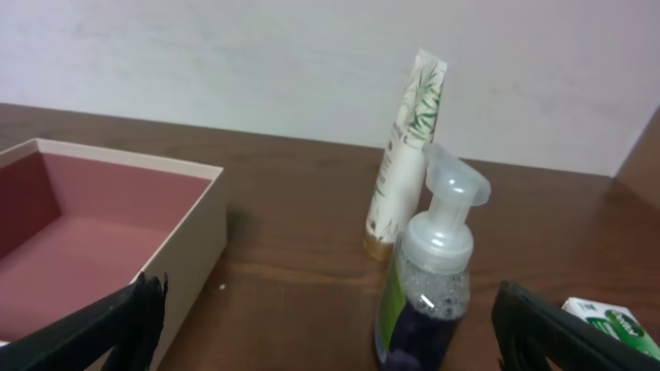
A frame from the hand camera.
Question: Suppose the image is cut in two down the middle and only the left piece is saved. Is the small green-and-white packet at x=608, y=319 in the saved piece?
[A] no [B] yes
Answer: [A]

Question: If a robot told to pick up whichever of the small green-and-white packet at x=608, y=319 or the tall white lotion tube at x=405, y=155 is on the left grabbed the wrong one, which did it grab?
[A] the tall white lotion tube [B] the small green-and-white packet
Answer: [B]

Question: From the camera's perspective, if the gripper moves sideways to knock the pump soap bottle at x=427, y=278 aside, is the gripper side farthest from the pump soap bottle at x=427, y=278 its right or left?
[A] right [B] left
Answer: [B]

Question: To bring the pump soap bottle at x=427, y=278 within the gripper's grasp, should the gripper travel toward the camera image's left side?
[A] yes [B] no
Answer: [B]

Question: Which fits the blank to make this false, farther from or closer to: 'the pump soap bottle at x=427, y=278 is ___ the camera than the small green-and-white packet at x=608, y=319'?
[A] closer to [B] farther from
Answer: [B]

